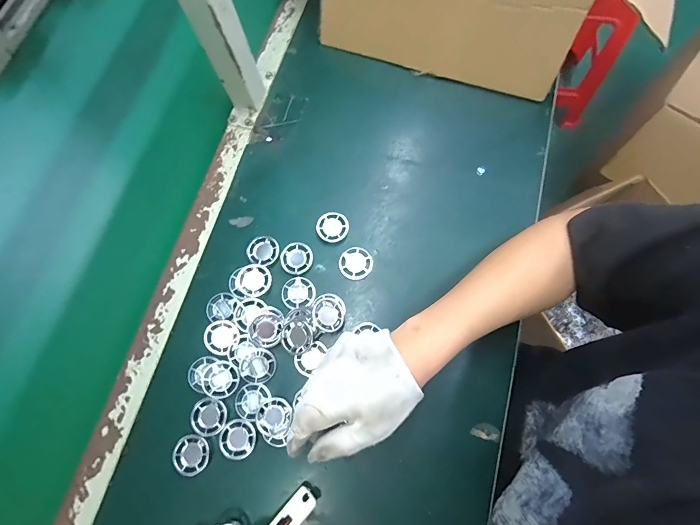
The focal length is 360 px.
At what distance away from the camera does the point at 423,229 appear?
0.462 m

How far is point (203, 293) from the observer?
1.451ft

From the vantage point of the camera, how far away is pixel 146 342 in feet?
1.429

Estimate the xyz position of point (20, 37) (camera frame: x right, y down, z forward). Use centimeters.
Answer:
(-54.5, -37.2, 60.5)

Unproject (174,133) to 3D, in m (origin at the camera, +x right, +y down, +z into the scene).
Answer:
(-0.251, -0.184, 0.518)

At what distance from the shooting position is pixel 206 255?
46.2cm

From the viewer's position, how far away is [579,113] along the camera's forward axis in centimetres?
134.1

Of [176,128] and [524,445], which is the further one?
[176,128]

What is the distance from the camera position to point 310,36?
21.79 inches

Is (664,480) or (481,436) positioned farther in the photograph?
(481,436)

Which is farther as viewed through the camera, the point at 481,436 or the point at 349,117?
the point at 349,117

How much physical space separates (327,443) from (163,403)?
21.4 centimetres

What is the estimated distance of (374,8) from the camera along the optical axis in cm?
48.7

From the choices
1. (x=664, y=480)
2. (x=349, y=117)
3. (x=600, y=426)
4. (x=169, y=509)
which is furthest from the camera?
(x=349, y=117)

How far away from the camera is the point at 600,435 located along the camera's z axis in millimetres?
267

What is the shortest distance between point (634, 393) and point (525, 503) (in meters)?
0.130

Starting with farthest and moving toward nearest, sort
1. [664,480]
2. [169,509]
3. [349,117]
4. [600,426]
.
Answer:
[349,117]
[169,509]
[600,426]
[664,480]

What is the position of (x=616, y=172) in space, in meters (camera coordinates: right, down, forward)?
(0.753, -0.255, 1.007)

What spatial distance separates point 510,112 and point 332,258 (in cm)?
32.4

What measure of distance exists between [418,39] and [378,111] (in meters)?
0.110

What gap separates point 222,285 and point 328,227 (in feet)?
0.485

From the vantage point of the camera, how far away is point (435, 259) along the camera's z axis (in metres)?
0.453

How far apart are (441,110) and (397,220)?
0.172m
